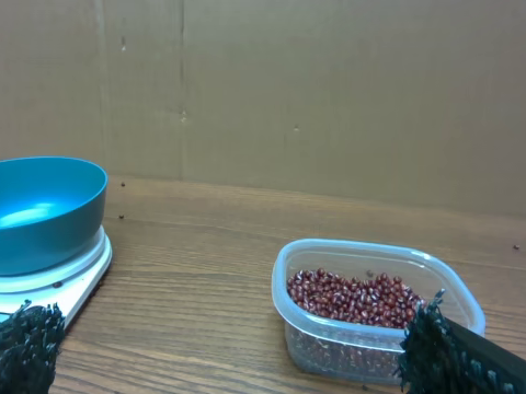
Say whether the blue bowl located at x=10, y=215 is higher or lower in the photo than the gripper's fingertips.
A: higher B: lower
A

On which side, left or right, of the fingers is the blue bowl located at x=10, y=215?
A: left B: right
A

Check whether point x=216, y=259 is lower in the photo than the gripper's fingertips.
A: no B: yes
A

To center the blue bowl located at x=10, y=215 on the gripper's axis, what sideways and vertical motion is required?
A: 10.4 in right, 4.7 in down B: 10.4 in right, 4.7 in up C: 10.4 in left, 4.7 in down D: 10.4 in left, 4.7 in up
C

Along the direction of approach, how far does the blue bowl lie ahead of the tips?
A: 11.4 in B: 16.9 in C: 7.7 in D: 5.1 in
A

